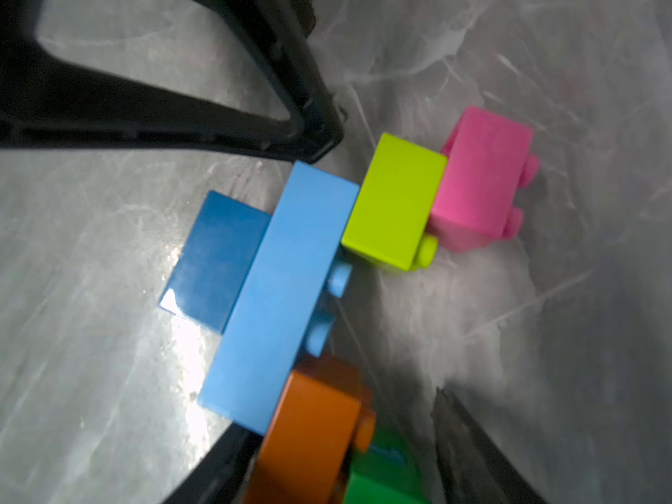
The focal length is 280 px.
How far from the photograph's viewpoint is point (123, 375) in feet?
0.34

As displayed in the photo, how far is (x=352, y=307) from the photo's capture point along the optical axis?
0.10 m

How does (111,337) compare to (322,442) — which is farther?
(111,337)

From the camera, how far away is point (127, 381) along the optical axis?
0.10 m

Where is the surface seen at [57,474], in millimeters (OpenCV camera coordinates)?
(-93, 69, 100)

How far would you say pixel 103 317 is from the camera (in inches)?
4.12

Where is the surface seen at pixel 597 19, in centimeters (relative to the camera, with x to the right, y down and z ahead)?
(10.5, -8.8, 10.8)

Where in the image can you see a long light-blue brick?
(276, 296)

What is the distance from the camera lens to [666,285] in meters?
0.10

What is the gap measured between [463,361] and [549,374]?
0.03 m

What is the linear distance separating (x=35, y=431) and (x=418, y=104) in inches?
6.87

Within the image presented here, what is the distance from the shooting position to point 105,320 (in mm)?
104

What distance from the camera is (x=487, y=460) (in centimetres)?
6.5

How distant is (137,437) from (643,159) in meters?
0.20

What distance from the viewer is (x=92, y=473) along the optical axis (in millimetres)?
99

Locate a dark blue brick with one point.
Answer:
[216, 258]

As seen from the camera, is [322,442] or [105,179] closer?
[322,442]

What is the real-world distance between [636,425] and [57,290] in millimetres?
207
